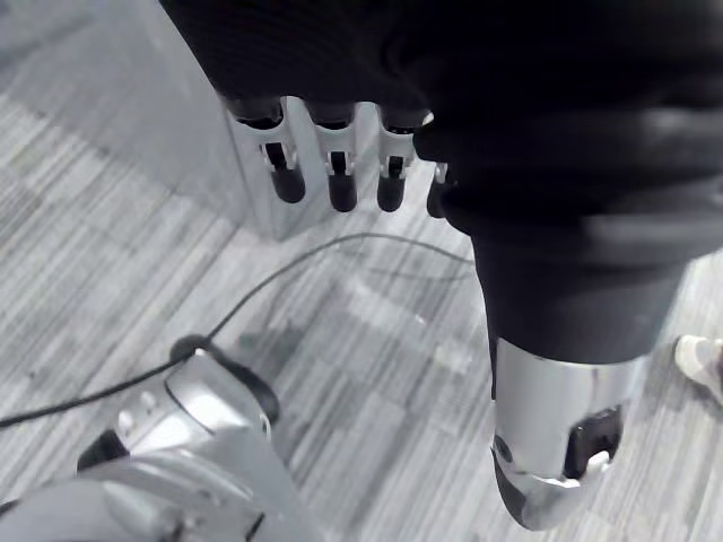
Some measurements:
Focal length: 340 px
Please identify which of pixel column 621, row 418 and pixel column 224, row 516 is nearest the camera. pixel column 621, row 418
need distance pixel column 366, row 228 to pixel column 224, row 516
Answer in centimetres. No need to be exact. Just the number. 53
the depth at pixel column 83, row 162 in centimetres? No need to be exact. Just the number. 59
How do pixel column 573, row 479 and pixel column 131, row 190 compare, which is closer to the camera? pixel column 573, row 479
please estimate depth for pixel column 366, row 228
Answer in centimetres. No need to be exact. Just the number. 68
